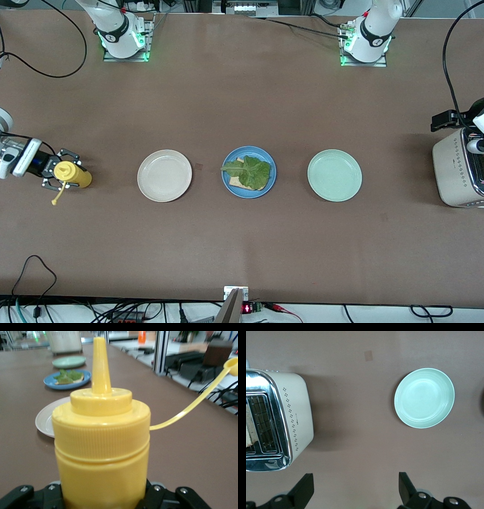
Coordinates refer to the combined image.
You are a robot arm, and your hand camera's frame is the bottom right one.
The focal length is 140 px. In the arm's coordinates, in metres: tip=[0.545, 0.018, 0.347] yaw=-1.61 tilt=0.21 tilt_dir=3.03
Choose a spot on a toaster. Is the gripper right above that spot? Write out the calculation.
Toaster: pixel (294, 416)
Where the gripper would land: (364, 409)
Error right in the picture ≈ -0.179 m
Error up in the picture ≈ 0.015 m (measured in the arm's xy plane; from this camera angle, the point appears below the landing spot)
Picture right, in the arm's axes = (cos(yaw), sin(yaw)) = (cos(-1.61), sin(-1.61)) = (-0.039, -0.999)
Picture up, in the arm's axes = (-sin(yaw), cos(yaw)) = (0.999, -0.039)
Move = error right × picture right + error up × picture up = -0.179 × (-0.039, -0.999) + 0.015 × (0.999, -0.039) = (0.022, 0.178) m
Target = tip + move = (0.545, 0.018) + (0.022, 0.178) = (0.567, 0.196) m
Length of the move = √(0.022² + 0.178²) = 0.179 m
Lined up (within 0.02 m)? 0.179 ≥ 0.02, so no
